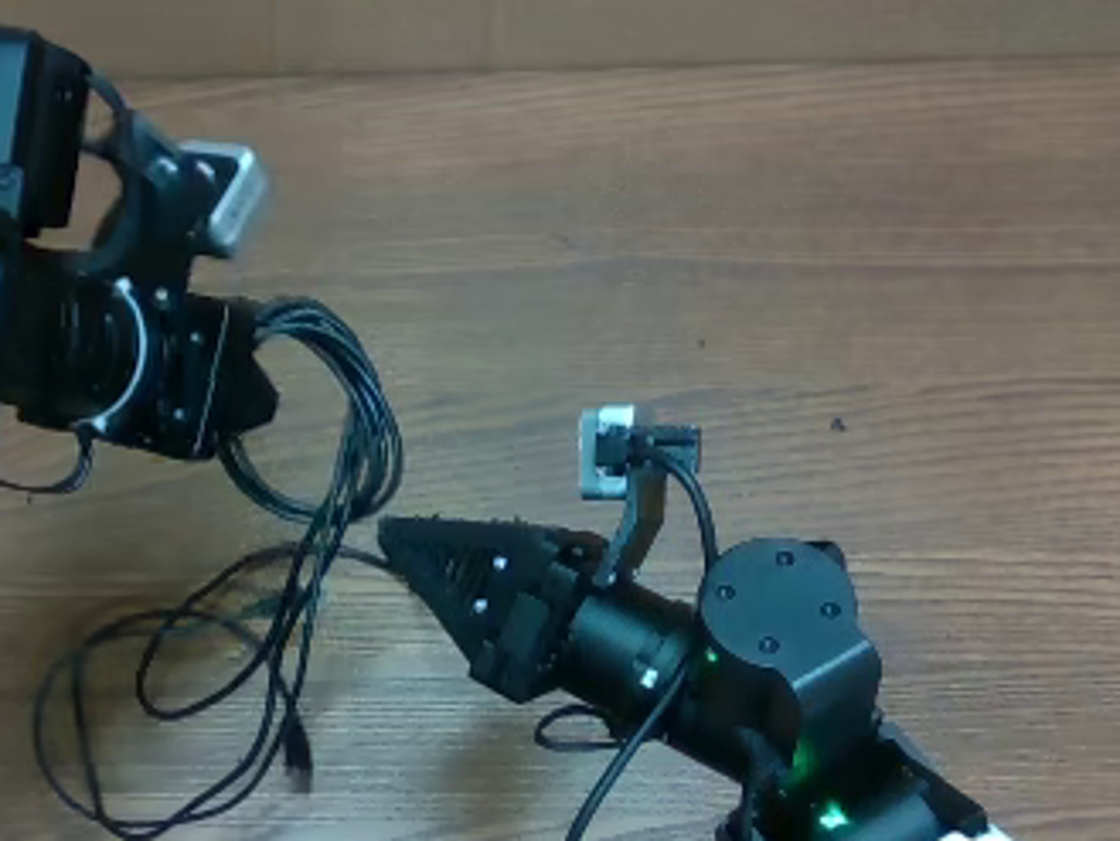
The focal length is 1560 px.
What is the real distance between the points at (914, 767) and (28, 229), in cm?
39.8
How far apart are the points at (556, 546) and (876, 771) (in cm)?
16.0
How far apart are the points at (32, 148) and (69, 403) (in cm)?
9.8
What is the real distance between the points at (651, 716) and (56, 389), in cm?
27.9
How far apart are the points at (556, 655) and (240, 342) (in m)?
0.188
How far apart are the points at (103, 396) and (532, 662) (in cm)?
20.5
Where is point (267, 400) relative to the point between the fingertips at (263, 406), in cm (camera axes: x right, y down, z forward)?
0.2, -0.2, -0.6
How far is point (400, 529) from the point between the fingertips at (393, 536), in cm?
0.8
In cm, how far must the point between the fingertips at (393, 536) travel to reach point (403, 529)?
0.9
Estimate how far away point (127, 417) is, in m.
0.632
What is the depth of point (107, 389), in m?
0.610
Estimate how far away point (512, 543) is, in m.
0.676
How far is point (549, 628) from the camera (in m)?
0.642
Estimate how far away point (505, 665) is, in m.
0.652
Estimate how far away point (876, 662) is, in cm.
56.0
